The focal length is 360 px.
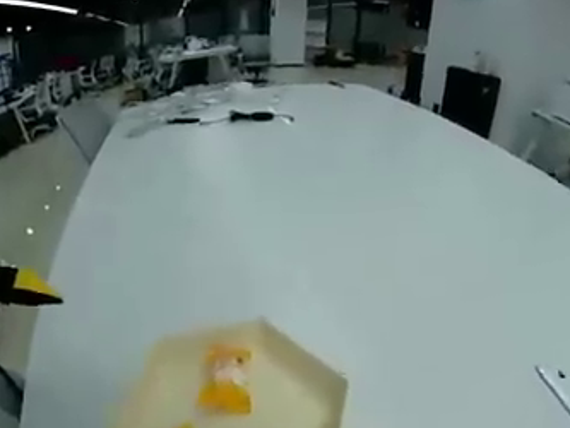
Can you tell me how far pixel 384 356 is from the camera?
1.137 feet

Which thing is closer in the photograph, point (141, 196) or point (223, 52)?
point (141, 196)

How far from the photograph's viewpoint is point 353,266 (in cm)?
48.2

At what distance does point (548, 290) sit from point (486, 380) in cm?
23.1

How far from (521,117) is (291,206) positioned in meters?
2.486

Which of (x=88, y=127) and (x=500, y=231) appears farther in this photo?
(x=88, y=127)

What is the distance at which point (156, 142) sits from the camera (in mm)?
1006

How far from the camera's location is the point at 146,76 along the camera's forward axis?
216.61 inches

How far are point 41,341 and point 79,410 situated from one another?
13.7cm

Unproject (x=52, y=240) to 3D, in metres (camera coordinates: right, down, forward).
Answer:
(-1.702, 0.083, 2.259)

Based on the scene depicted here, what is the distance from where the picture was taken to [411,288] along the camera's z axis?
0.440 meters

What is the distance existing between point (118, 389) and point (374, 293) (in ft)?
1.052

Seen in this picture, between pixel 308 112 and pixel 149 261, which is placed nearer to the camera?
pixel 149 261

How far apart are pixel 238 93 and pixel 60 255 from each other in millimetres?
1092

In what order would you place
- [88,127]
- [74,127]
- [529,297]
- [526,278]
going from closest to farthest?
[529,297], [526,278], [74,127], [88,127]

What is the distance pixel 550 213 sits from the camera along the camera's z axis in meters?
0.649

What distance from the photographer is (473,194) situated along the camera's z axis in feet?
2.277

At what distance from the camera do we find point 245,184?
718 millimetres

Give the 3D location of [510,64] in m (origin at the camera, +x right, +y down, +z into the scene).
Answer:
(1.563, -1.219, 2.141)

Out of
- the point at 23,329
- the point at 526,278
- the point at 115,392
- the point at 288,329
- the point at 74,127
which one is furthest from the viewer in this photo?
the point at 23,329

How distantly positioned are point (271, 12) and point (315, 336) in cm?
612.5

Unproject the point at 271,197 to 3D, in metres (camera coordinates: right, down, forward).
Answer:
(-0.025, -0.030, 0.661)

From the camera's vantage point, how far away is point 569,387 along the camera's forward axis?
281 mm
